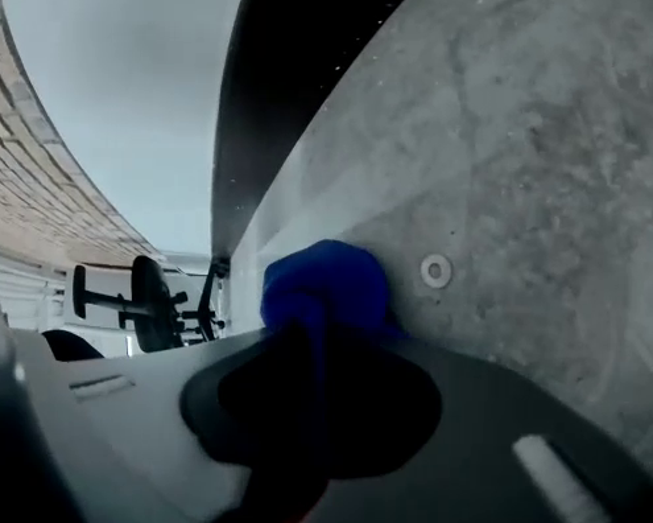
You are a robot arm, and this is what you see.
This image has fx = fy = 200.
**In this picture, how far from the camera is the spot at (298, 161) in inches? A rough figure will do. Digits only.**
8

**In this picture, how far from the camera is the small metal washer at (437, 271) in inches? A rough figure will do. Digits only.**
3

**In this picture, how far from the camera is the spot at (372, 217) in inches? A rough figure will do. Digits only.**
4

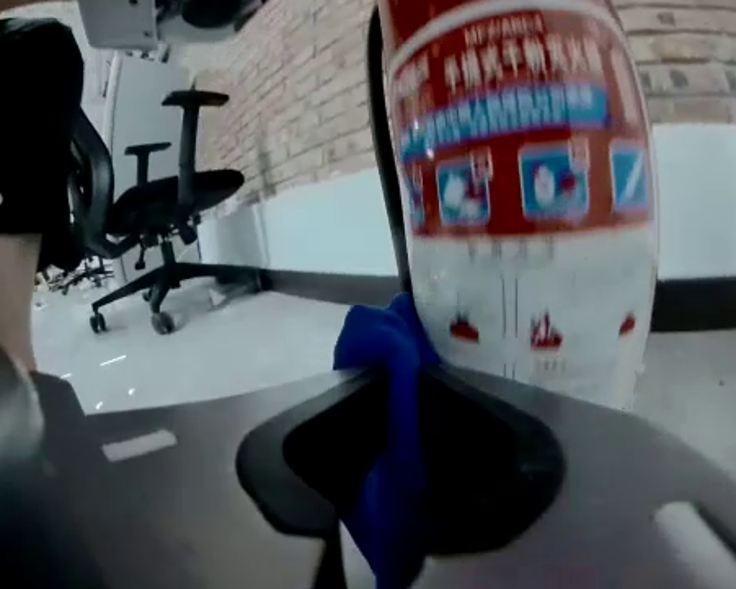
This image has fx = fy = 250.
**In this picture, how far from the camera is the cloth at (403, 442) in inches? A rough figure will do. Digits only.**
4

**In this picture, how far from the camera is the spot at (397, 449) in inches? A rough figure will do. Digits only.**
4

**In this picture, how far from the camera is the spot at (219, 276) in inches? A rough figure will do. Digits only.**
37

